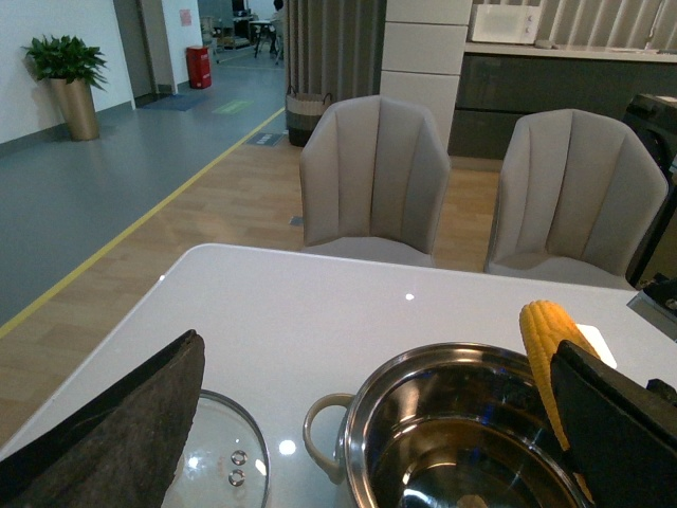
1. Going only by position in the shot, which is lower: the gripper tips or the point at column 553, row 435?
The point at column 553, row 435.
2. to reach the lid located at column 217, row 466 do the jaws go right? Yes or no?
No.
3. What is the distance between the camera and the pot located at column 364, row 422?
35.7 cm.
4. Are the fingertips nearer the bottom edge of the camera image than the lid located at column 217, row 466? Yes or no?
No.
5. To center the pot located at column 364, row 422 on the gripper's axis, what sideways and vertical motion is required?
Right 1.4 cm, down 22.8 cm.
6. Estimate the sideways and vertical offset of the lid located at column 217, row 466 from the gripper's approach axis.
Left 13.9 cm, down 35.3 cm.
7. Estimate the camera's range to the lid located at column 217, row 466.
45.7 cm.
